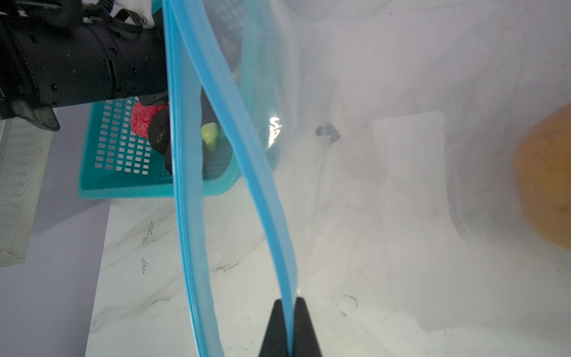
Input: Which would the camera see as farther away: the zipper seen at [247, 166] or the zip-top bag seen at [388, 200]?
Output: The zip-top bag is farther.
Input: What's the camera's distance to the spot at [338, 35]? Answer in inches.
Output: Approximately 10.9in.
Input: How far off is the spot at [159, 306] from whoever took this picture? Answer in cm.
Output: Around 37.4cm.
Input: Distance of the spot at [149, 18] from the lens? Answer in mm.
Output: About 219mm.
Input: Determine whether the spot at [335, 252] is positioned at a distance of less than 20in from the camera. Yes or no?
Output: Yes
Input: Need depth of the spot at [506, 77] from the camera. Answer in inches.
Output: It's roughly 7.4in from the lens.
